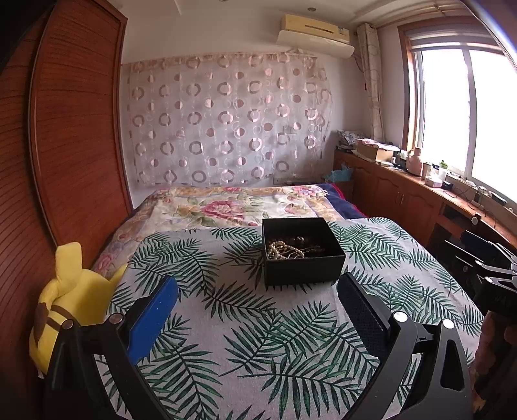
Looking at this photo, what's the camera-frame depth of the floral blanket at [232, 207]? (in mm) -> Approximately 1283 mm.
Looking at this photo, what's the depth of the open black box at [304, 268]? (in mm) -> Approximately 297 mm.
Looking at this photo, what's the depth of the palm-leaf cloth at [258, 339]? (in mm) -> Approximately 228 mm.
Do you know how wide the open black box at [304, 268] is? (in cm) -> Just about 13.5 cm.
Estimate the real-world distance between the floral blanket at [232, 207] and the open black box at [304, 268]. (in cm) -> Roughly 102.7 cm.
